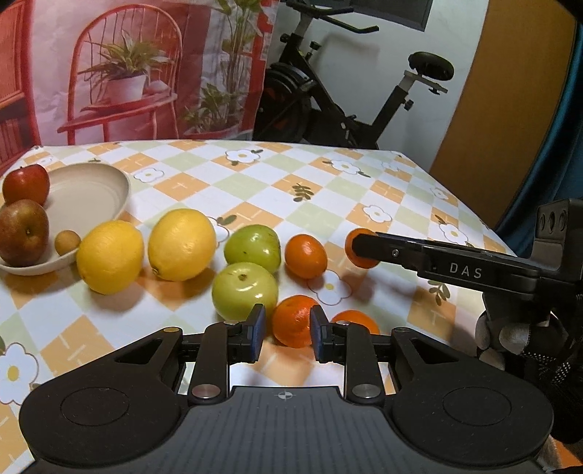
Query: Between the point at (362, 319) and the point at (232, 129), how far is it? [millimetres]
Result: ~1220 millimetres
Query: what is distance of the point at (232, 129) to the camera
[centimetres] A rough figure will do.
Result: ~120 centimetres
